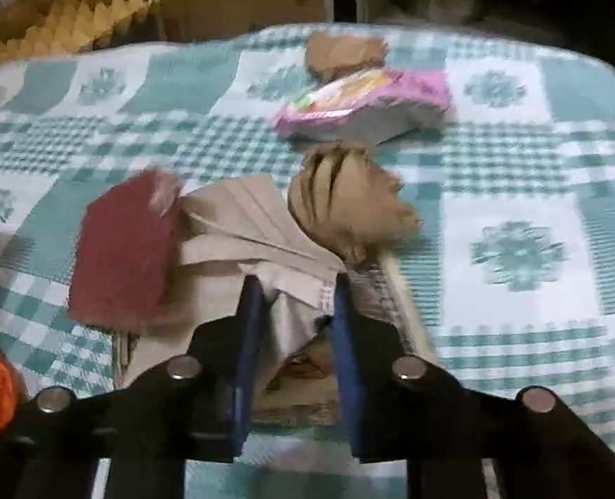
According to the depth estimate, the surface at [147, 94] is 30.6 cm from the camera.
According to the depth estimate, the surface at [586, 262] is 18.1 cm from the camera.
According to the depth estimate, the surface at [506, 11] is 69.0 cm from the camera.
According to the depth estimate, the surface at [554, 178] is 21.9 cm from the camera.
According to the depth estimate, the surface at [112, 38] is 57.9 cm from the camera.
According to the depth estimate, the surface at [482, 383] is 15.3 cm from the camera.
